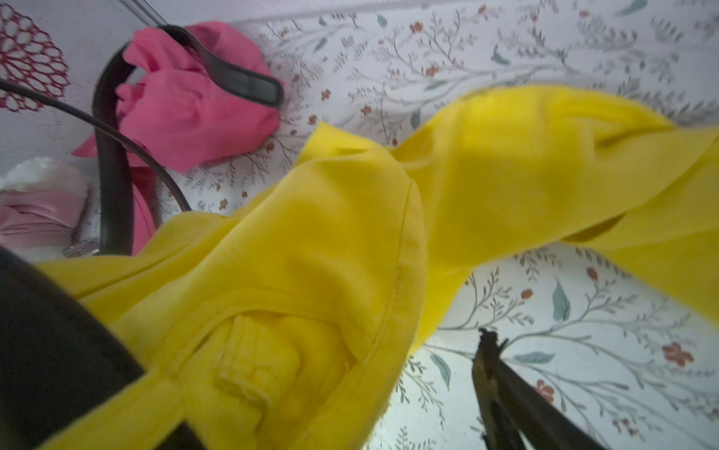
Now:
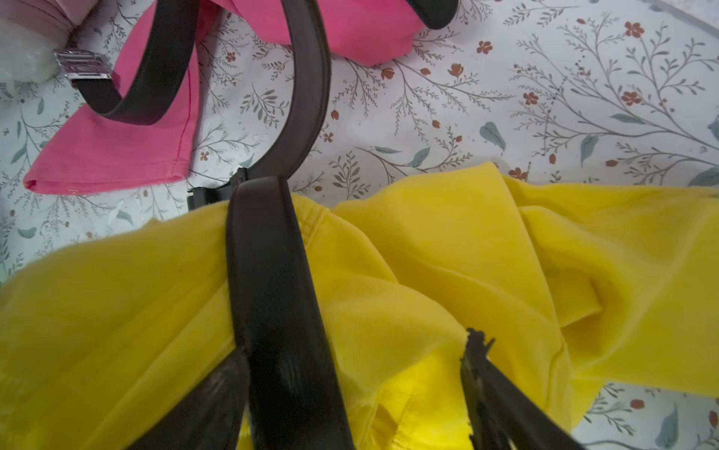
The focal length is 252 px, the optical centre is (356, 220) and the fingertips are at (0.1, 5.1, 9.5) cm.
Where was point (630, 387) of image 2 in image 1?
[516, 284]
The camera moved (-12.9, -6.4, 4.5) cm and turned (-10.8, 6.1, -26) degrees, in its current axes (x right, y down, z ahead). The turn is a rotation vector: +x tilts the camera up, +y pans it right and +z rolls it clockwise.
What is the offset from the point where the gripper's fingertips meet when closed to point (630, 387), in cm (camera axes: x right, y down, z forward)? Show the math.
In image 1: (516, 284)
Lens distortion: small
Corrected for the turn = (516, 284) rotated by (10.8, -6.1, 26) degrees = (446, 286)
Parallax in x = 446 − 630 = -184 px
Pixels from centre = 446 − 356 = 90 px
Depth = (focal length × move right − pixels from centre × move ahead) / parallax = (252 × (-12.9) − 90 × 4.5) / (-184) = (-3250.8 − 405) / (-184) = -3655.8 / (-184) = 19.9 cm
Right of the camera ≈ 21.7 cm
Down from the camera ≈ 12.4 cm
From the fingertips = (right, down, depth) − fingertips = (21.7, 12.4, 19.9) − (0.1, 5.1, 9.5) = (21.6, 7.3, 10.4) cm
If I closed now, would that point be between the fingertips? no
